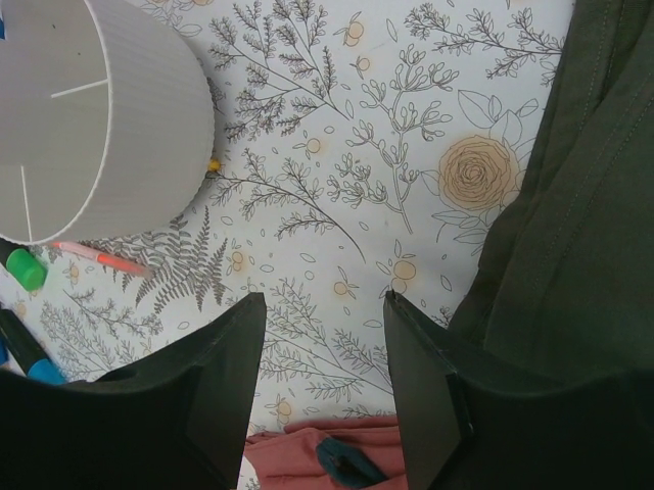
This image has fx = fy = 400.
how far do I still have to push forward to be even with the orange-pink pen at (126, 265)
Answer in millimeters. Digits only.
116

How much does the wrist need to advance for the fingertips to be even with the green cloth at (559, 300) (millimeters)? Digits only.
13

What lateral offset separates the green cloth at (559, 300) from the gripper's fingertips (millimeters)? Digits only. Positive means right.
+102

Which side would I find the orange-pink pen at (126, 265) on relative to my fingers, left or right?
left

